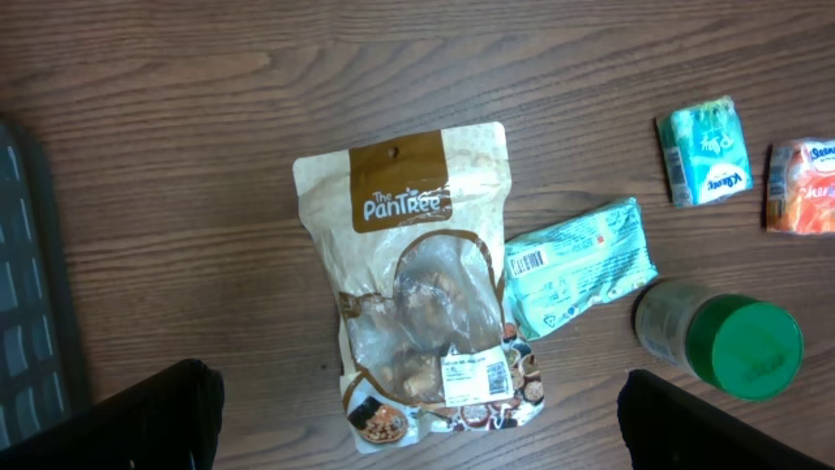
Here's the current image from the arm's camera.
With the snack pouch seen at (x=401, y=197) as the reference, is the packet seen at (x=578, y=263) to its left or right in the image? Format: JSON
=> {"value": "right"}
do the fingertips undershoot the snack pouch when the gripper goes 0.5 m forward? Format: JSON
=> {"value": false}
